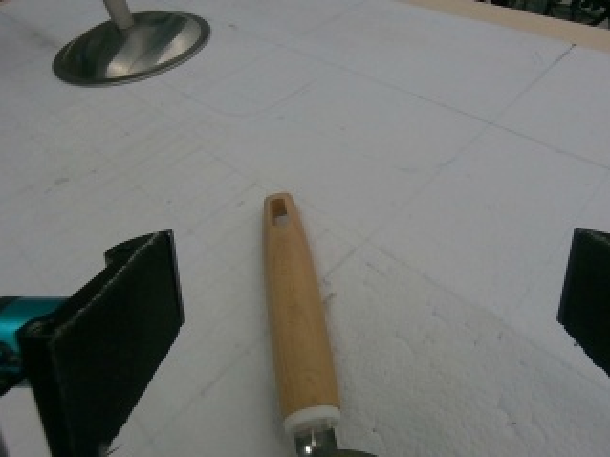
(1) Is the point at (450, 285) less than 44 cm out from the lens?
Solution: yep
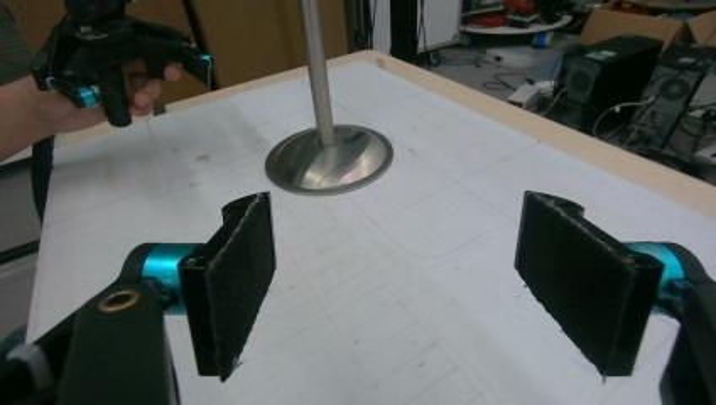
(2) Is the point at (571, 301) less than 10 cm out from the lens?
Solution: yep
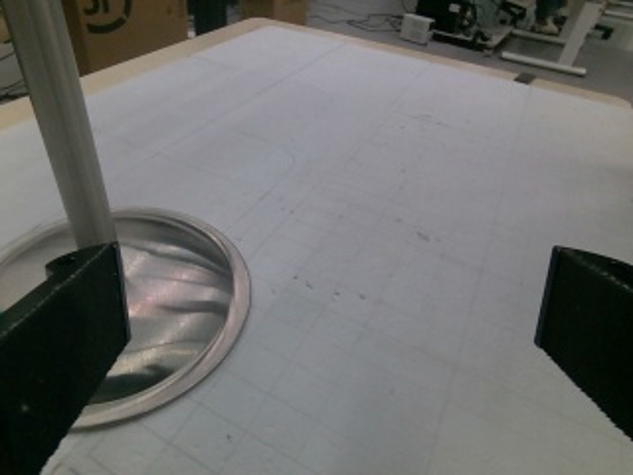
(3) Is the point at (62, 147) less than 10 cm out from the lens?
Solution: nope
